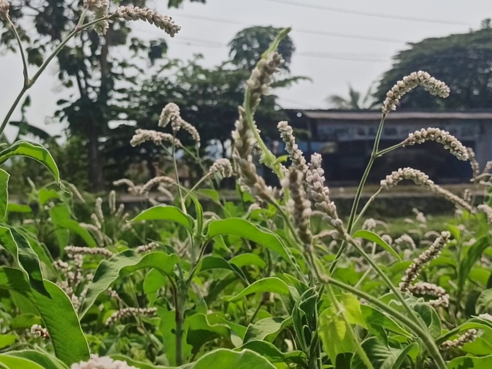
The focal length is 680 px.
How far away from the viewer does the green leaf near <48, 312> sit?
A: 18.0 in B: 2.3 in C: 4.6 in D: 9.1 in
A
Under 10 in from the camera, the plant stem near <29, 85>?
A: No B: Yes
A
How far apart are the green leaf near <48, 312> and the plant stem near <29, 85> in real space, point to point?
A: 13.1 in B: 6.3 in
B
